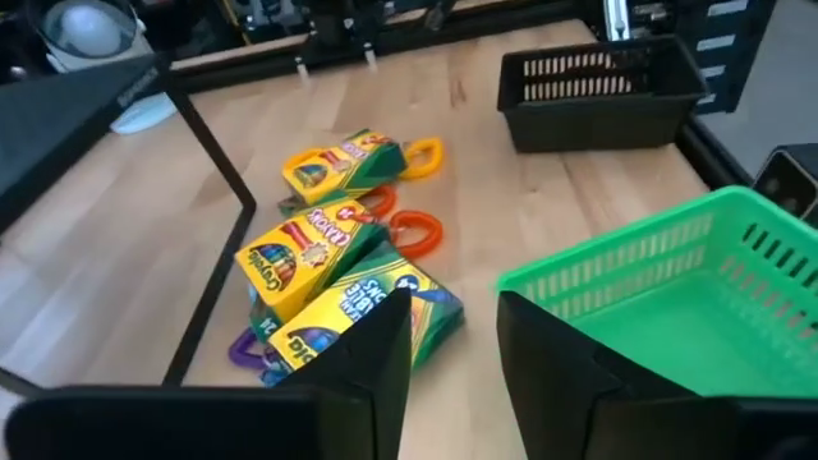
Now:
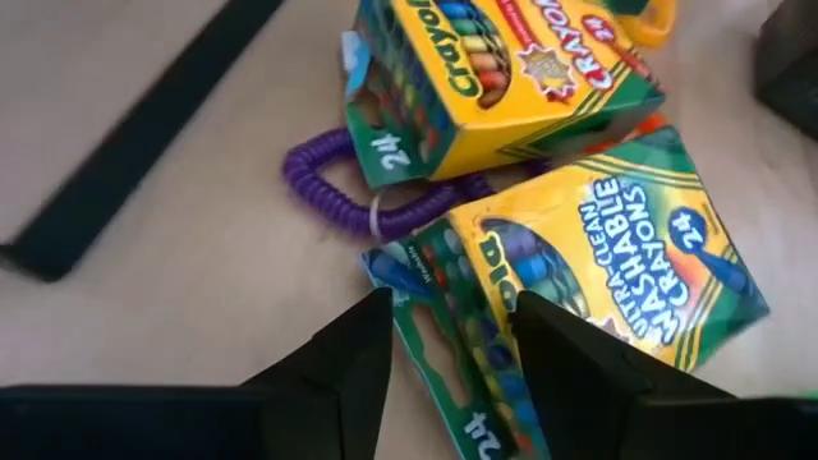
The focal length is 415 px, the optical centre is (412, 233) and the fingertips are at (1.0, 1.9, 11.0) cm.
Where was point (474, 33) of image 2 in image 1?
[279, 258]
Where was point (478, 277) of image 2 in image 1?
[285, 359]
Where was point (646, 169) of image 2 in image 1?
[373, 270]
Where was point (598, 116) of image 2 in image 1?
[347, 257]
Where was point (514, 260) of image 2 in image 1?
[310, 343]
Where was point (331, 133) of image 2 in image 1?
[246, 331]
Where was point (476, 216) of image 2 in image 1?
[284, 333]
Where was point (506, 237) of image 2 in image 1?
[304, 335]
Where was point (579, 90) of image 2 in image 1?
[331, 252]
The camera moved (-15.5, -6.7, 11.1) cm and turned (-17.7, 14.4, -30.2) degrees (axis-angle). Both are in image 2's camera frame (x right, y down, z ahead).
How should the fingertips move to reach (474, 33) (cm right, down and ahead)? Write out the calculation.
Same point in image 1: (279, 258)
Lens distortion: small
Corrected for the turn = (279, 258) rotated by (17.7, -14.4, 30.2) degrees = (187, 12)
Disparity in x = 187 − 474 = -287 px
Pixels from centre = 187 − 412 = -225 px
Depth = (focal length × move right − pixels from centre × move ahead) / disparity = (415 × (-15.5) − (-225) × 11.1) / (-287) = (-6432.5 − (-2497.5)) / (-287) = -3935 / (-287) = 13.7 cm
Right of the camera = (x − centre x) × depth / focal length = (474 − 412) × 13.7 / 415 = 2.0 cm
Down from the camera = (y − centre y) × depth / focal length = (33 − 233) × 13.7 / 415 = -6.6 cm
From the fingertips = (right, down, depth) − fingertips = (2.0, -6.6, 13.7) − (1.0, 1.9, 11.0) = (1.0, -8.5, 2.7) cm
If I closed now, would that point be between the fingertips? no
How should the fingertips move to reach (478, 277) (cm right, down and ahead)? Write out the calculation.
Same point in image 1: (285, 359)
Lens distortion: small
Corrected for the turn = (285, 359) rotated by (17.7, -14.4, 30.2) degrees = (148, 122)
Disparity in x = 148 − 478 = -330 px
Pixels from centre = 148 − 412 = -264 px
Depth = (focal length × move right − pixels from centre × move ahead) / disparity = (415 × (-15.5) − (-264) × 11.1) / (-330) = (-6432.5 − (-2930.4)) / (-330) = -3502.1 / (-330) = 10.6 cm
Right of the camera = (x − centre x) × depth / focal length = (478 − 412) × 10.6 / 415 = 1.7 cm
Down from the camera = (y − centre y) × depth / focal length = (277 − 233) × 10.6 / 415 = 1.1 cm
From the fingertips = (right, down, depth) − fingertips = (1.7, 1.1, 10.6) − (1.0, 1.9, 11.0) = (0.7, -0.8, -0.4) cm
If I closed now, would that point be between the fingertips? yes
